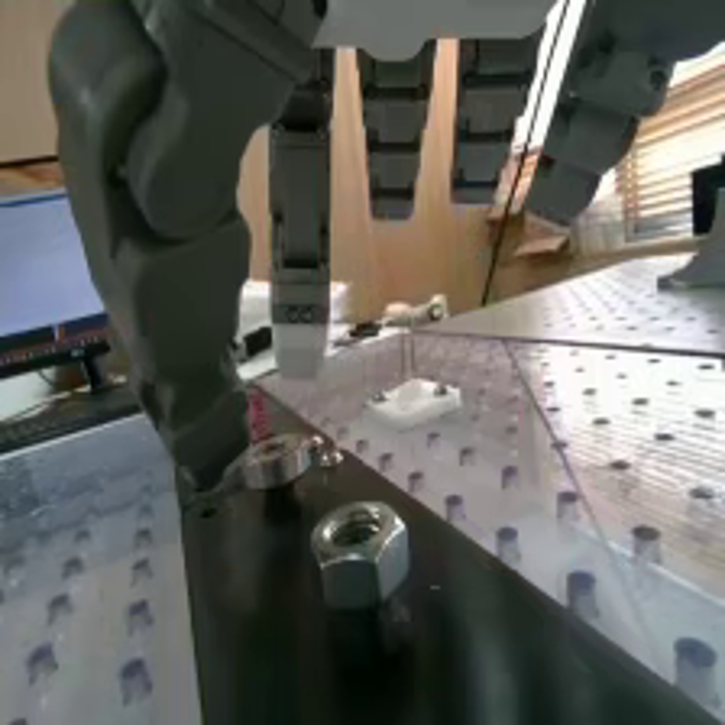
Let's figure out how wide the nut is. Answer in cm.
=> 1.8 cm.
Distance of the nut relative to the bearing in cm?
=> 6.7 cm.
